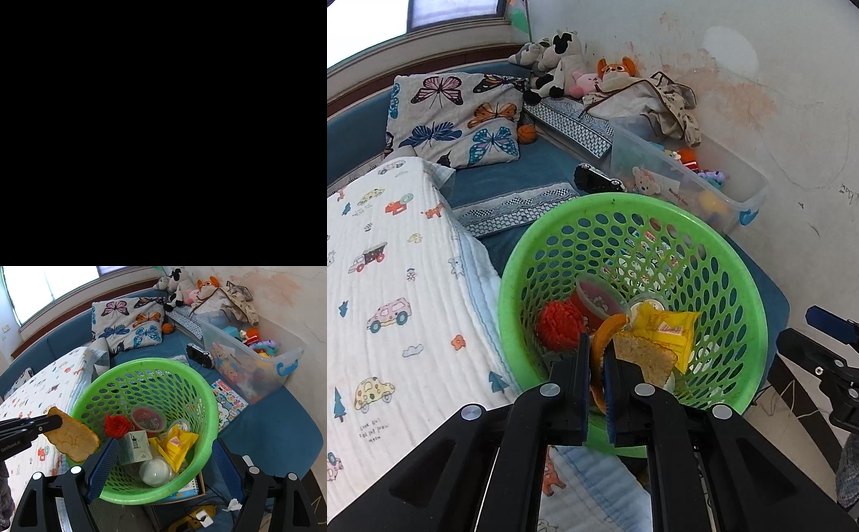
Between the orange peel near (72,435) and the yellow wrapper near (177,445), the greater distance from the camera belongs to the yellow wrapper.
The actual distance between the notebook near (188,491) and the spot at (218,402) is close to 35 centimetres.
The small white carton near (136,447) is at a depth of 29 centimetres.
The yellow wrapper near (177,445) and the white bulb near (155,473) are 7 centimetres apart.
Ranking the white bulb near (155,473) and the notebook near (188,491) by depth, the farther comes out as the notebook.
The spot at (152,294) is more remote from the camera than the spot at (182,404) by 70 centimetres.
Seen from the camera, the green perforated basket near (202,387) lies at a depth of 23 centimetres.
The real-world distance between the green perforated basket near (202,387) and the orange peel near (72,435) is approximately 21 centimetres.
